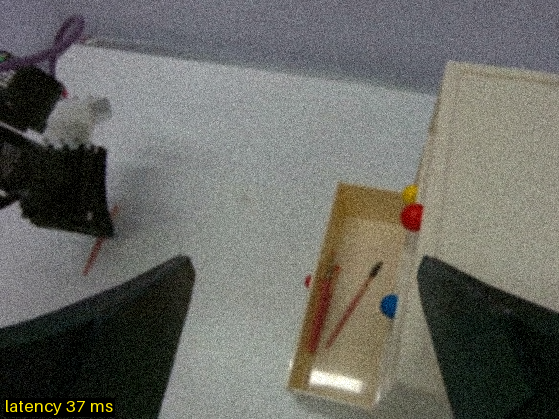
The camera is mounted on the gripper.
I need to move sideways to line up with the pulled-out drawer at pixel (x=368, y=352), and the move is 0.070 m to the right.
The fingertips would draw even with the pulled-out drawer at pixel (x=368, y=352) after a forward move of 0.068 m.
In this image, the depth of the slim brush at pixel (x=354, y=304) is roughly 0.425 m.
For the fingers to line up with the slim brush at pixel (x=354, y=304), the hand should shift 0.057 m to the right.
